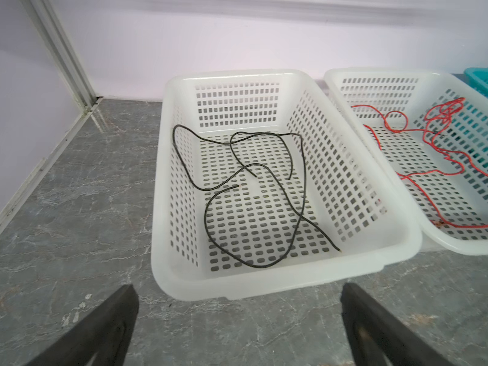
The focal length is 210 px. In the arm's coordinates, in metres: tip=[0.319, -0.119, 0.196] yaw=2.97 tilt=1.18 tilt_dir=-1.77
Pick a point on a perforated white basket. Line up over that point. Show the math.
Perforated white basket: pixel (274, 101)
Where the gripper would land: (224, 341)
Error right in the picture ~ 0.094 m
Error up in the picture ~ 0.365 m
Picture right, in the arm's axes = (cos(yaw), sin(yaw)) = (cos(2.97), sin(2.97)) = (-0.985, 0.171)
Picture up, in the arm's axes = (-sin(yaw), cos(yaw)) = (-0.171, -0.985)
Move = error right * picture right + error up * picture up = 0.094 * (-0.985, 0.171) + 0.365 * (-0.171, -0.985) = (-0.155, -0.343) m
New position = tip + move = (0.319, -0.119) + (-0.155, -0.343) = (0.164, -0.462) m
Distance to move = sqrt((-0.155)**2 + (-0.343)**2) = 0.376 m
Lined up to begin with (within 0.02 m)? 0.376 >= 0.02, so no
